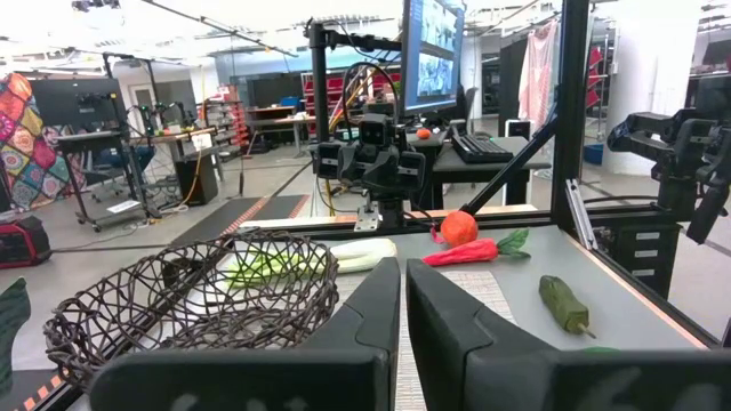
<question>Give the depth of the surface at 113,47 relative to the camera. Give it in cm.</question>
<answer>Approximately 415.0 cm</answer>
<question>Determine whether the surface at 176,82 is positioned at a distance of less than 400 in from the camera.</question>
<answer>Yep</answer>
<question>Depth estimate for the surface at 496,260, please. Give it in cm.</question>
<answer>Approximately 56.4 cm</answer>
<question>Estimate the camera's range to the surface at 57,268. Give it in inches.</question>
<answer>Approximately 111.0 in</answer>
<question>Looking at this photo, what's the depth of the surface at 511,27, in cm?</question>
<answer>Approximately 395.6 cm</answer>
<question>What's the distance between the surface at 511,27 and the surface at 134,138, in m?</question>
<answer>Approximately 4.172 m</answer>
